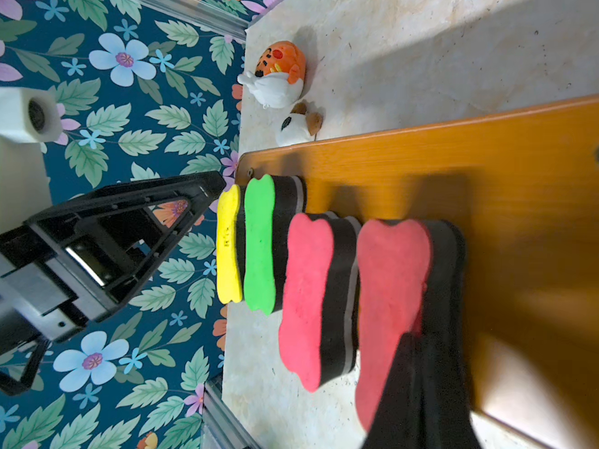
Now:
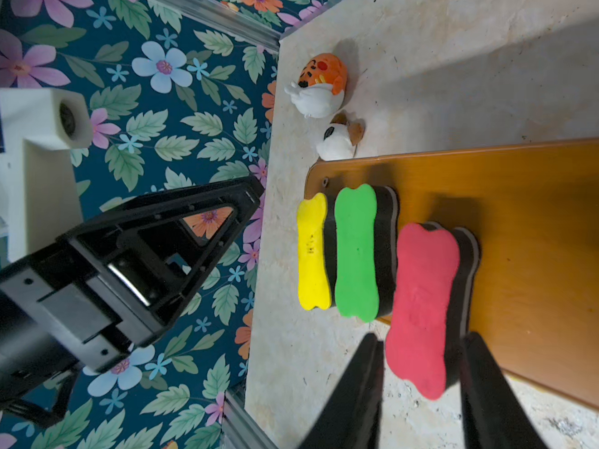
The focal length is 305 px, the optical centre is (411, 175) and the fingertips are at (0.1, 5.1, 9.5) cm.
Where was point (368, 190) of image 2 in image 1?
[268, 180]
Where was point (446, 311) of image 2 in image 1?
[322, 302]
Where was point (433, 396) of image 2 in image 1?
[312, 388]
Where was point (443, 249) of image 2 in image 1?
[322, 239]
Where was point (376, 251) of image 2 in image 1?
[274, 243]
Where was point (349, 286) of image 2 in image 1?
[254, 279]
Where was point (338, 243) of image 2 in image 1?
[246, 235]
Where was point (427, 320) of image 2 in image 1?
[308, 312]
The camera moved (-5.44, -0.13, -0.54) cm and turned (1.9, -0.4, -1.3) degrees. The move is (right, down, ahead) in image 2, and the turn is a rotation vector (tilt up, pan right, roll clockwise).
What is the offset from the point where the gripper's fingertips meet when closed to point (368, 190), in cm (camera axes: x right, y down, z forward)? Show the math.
Match in image 1: (268, 180)
Lens distortion: small
Without the rotation = (268, 180) rotated by (-1.9, 0.4, 1.3) degrees = (270, 187)
Shift in x = 270 - 368 = -98 px
Pixels from centre = 270 - 411 = -141 px
Depth = (focal length × move right - pixels from centre × move ahead) / shift = (305 × (-5.44) - (-141) × (-0.54)) / (-98) = (-1659.2 - 76.14) / (-98) = -1735.34 / (-98) = 17.7 cm
Right of the camera = (x - centre x) × depth / focal length = (368 - 411) × 17.7 / 305 = -2.5 cm
Down from the camera = (y - centre y) × depth / focal length = (190 - 175) × 17.7 / 305 = 0.9 cm
From the fingertips = (right, down, depth) - fingertips = (-2.5, 0.9, 17.7) - (0.1, 5.1, 9.5) = (-2.6, -4.2, 8.2) cm
Would closing now pinch that exact spot? no
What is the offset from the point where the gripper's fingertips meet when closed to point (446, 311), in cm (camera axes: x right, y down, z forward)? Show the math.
Match in image 1: (322, 302)
Lens distortion: small
Without the rotation = (322, 302) rotated by (-1.9, 0.4, 1.3) degrees = (320, 312)
Shift in x = 320 - 446 = -126 px
Pixels from centre = 320 - 411 = -91 px
Depth = (focal length × move right - pixels from centre × move ahead) / shift = (305 × (-5.44) - (-91) × (-0.54)) / (-126) = (-1659.2 - 49.14) / (-126) = -1708.34 / (-126) = 13.6 cm
Right of the camera ≈ 1.6 cm
Down from the camera ≈ 5.7 cm
From the fingertips = (right, down, depth) - fingertips = (1.6, 5.7, 13.6) - (0.1, 5.1, 9.5) = (1.5, 0.6, 4.1) cm
Would closing now pinch that exact spot? no
